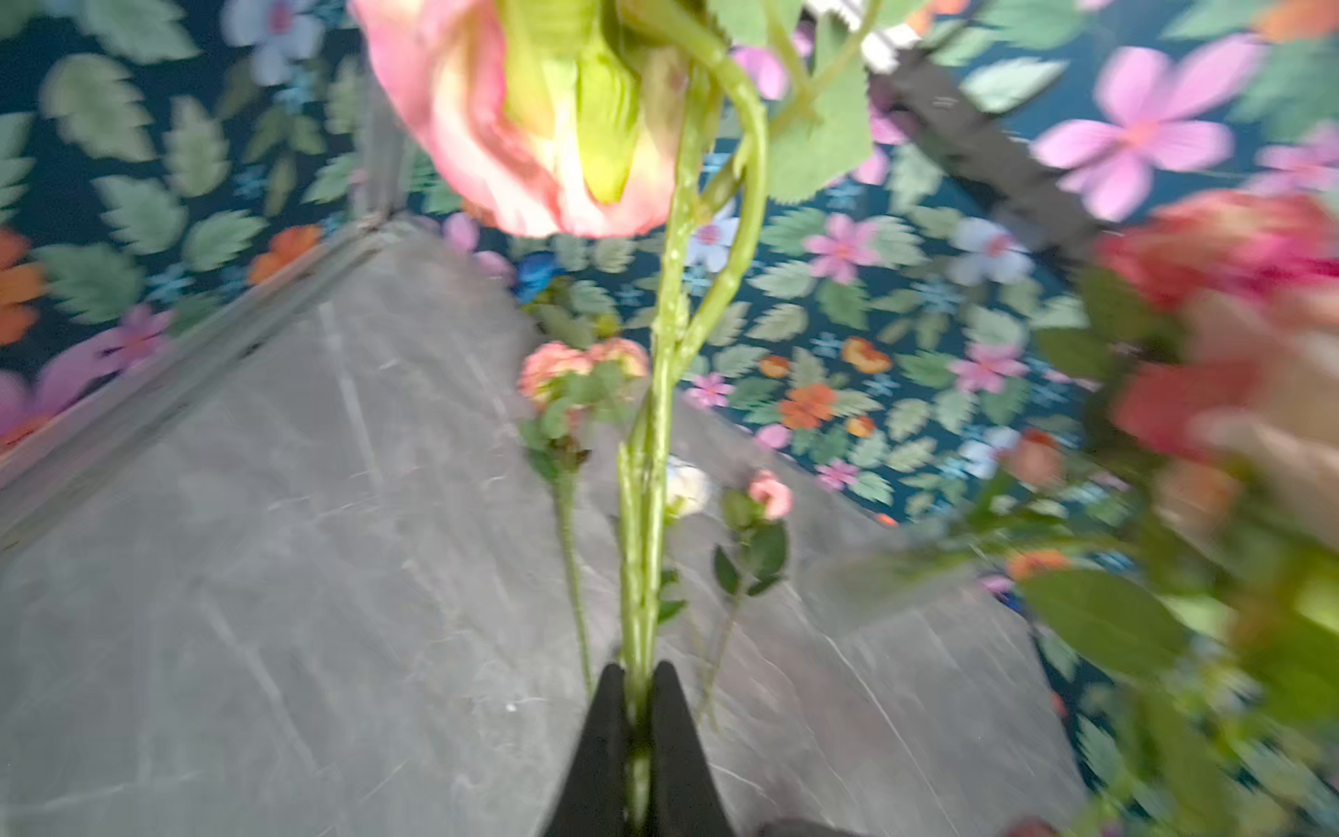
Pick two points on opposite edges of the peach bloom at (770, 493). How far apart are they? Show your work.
Physical size ≈ 5.7 cm
Edges: (757, 473), (784, 515)
Size in the image = √((784 - 757)² + (515 - 473)²) = 50 px
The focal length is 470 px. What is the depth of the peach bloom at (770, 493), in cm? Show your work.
Depth = focal length × physical size / size in the image = 470 × 5.7 / 50 = 53.6 cm
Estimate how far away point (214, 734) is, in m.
0.26
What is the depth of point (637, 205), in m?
0.10
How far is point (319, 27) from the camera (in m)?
0.39
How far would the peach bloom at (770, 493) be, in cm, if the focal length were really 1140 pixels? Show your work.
Depth = focal length × physical size / size in the image = 1140 × 5.7 / 50 = 130.0 cm
